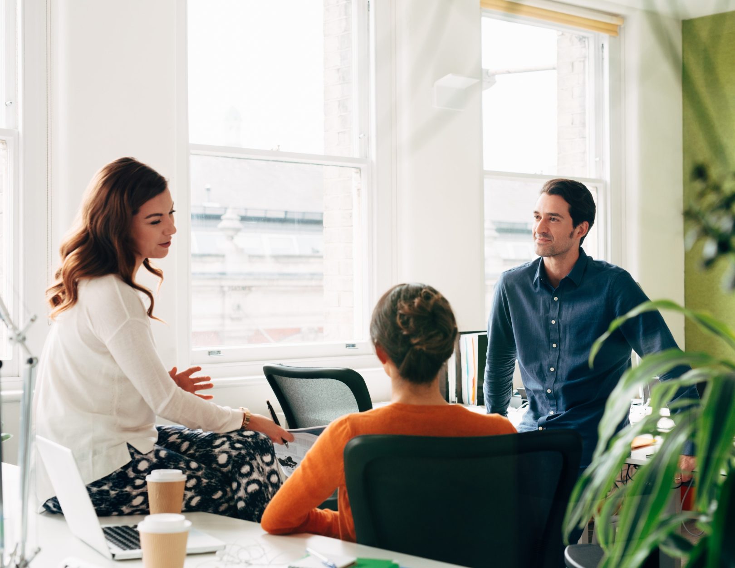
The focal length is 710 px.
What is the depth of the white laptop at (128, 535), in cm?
123.8
